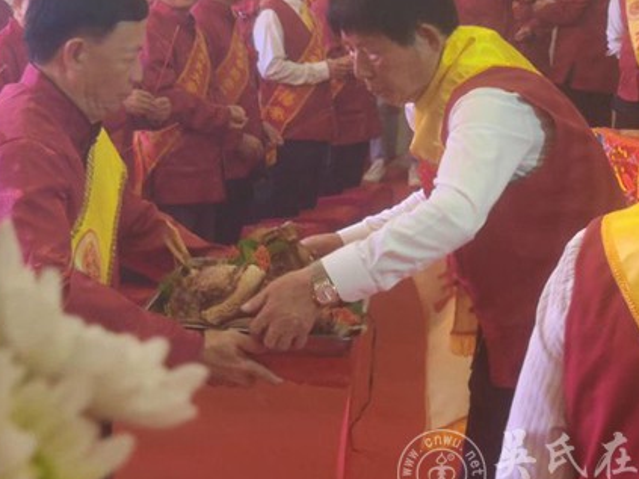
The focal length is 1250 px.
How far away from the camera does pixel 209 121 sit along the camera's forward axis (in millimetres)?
4077

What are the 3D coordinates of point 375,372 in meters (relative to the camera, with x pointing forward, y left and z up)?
(2.67, -0.12, -0.28)

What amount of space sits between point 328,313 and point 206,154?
2.39 metres

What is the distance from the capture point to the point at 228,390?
2.08 m

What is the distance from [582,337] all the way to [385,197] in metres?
5.62

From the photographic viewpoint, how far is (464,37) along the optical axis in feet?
6.31

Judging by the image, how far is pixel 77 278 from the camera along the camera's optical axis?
1.66m

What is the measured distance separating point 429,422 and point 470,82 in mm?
800

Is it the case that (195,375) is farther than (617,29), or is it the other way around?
(617,29)

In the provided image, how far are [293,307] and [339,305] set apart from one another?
0.34 feet

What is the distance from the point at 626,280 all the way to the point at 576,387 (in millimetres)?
97

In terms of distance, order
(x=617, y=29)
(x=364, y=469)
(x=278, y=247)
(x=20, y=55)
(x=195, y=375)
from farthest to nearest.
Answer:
(x=617, y=29) → (x=20, y=55) → (x=364, y=469) → (x=278, y=247) → (x=195, y=375)

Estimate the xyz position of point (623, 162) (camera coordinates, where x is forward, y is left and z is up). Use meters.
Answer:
(3.40, -0.82, 0.21)

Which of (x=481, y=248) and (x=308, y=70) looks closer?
(x=481, y=248)

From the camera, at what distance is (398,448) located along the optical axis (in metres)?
2.40

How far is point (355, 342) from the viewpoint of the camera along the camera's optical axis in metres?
1.98

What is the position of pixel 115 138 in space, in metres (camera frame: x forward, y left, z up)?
(3.89, 0.64, 0.32)

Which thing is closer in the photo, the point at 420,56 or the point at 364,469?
the point at 420,56

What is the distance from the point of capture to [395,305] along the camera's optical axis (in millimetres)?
3272

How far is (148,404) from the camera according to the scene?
0.46 m

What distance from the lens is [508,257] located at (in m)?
1.84

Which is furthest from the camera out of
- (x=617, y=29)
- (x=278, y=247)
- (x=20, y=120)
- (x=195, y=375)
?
(x=617, y=29)

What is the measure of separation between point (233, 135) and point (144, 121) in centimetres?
49
